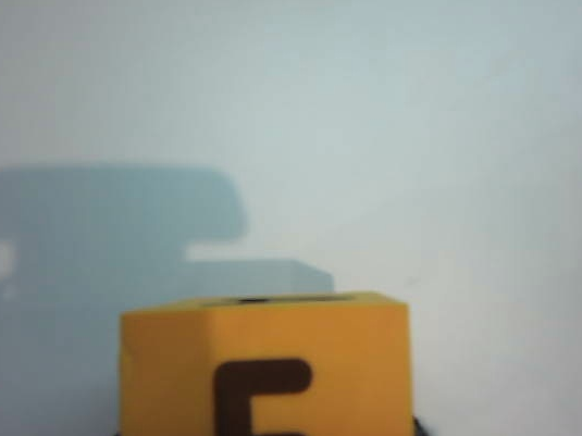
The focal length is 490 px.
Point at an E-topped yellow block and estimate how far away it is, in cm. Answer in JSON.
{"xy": [267, 389], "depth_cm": 7.6}
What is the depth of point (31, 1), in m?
0.173
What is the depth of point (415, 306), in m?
0.164
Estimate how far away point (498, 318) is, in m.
0.165
